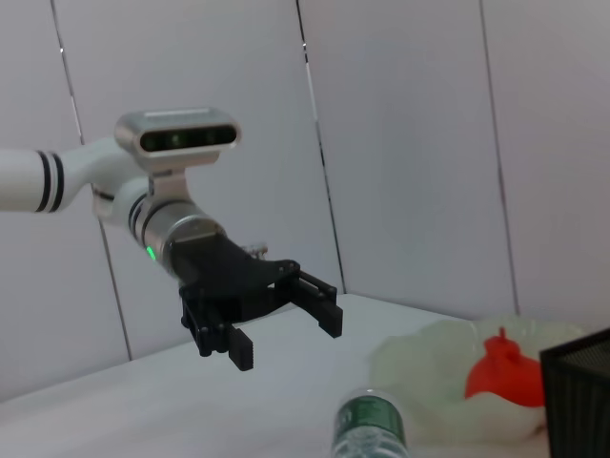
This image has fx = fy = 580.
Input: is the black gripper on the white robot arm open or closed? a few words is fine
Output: open, jaws apart
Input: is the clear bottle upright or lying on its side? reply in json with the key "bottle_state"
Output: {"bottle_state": "upright"}
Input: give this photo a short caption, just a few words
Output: white robot arm above a white table
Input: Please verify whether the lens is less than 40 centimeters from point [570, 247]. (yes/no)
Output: no
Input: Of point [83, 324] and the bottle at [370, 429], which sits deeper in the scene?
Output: point [83, 324]
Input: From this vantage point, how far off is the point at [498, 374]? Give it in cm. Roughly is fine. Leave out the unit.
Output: 51
